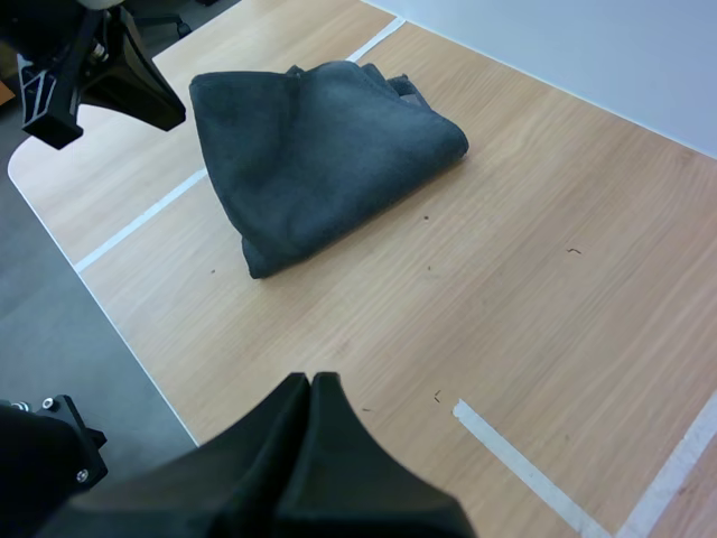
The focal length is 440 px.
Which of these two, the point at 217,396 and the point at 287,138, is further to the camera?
the point at 287,138

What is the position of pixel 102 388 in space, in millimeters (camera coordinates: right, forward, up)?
(-658, 1084, -292)

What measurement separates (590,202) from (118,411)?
1.121 m

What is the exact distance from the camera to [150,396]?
1.055 meters

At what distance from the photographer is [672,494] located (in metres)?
0.252

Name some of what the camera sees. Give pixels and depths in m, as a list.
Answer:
- towel (308, 151): 0.389 m

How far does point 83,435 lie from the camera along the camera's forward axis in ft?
1.061

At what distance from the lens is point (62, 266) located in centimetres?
129.2

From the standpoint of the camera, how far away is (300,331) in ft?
1.100

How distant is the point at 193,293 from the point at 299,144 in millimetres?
162

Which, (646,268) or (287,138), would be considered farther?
(287,138)

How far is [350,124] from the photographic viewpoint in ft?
1.301

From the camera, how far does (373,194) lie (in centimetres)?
35.6

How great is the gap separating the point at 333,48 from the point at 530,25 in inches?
8.59

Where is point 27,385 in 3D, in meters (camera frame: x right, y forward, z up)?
(-0.878, 1.121, -0.294)

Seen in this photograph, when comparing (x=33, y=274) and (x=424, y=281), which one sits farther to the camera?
(x=33, y=274)

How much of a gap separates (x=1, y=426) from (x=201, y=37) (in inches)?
19.13

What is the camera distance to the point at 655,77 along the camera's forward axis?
347 mm
